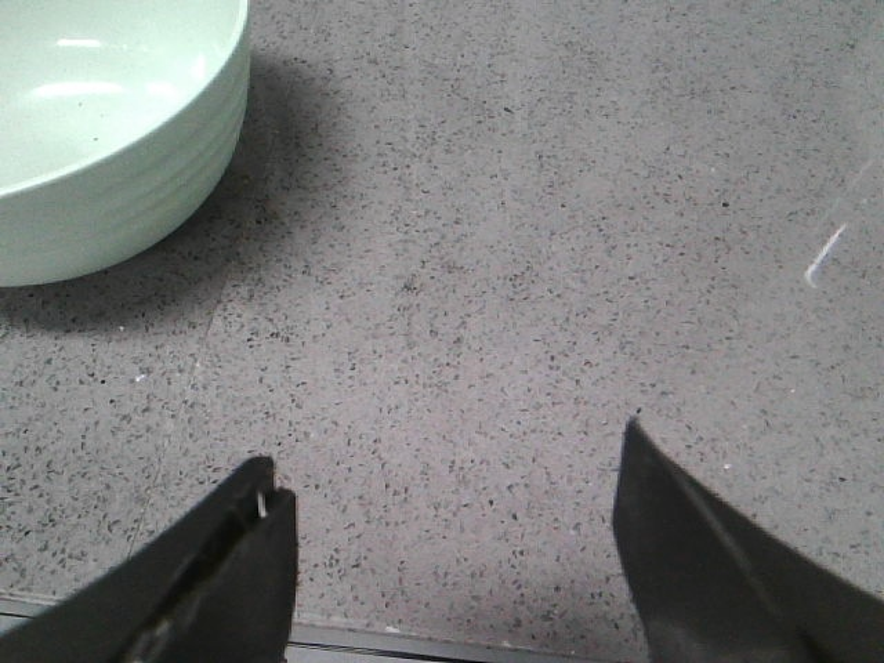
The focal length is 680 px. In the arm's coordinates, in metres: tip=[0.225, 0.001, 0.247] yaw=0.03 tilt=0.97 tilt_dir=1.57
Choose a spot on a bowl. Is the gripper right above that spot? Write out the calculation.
Bowl: pixel (125, 90)
Where the gripper would land: (442, 647)
Gap right in the image ≈ -0.158 m
Gap up in the image ≈ 0.257 m
Image right, in the arm's axes = (cos(yaw), sin(yaw)) = (cos(0.03), sin(0.03)) = (1.000, 0.030)
Image up, in the arm's axes = (-sin(yaw), cos(yaw)) = (-0.030, 1.000)
Move = gap right × image right + gap up × image up = -0.158 × (1.000, 0.030) + 0.257 × (-0.030, 1.000) = (-0.166, 0.252) m
New position = tip + move = (0.225, 0.001) + (-0.166, 0.252) = (0.059, 0.253) m
Distance to move = √((-0.166)² + 0.252²) = 0.302 m
Lined up (within 0.02 m)? 0.302 ≥ 0.02, so no
